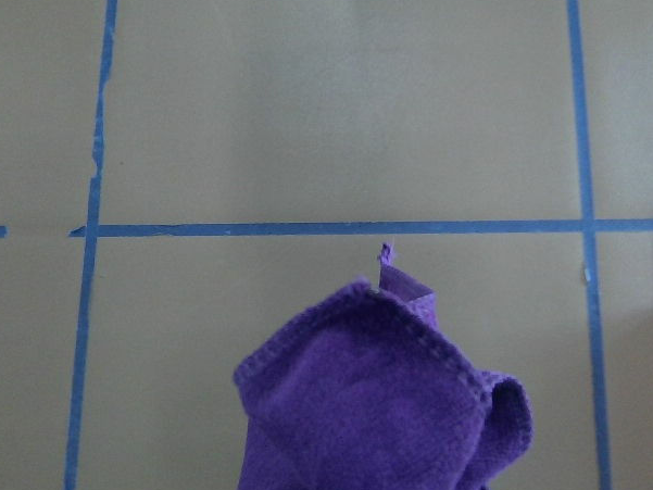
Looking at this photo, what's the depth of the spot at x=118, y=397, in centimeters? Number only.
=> 39
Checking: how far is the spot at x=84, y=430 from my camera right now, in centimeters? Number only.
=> 39
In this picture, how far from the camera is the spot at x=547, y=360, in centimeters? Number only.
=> 38
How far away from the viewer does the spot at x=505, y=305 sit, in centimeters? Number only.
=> 39
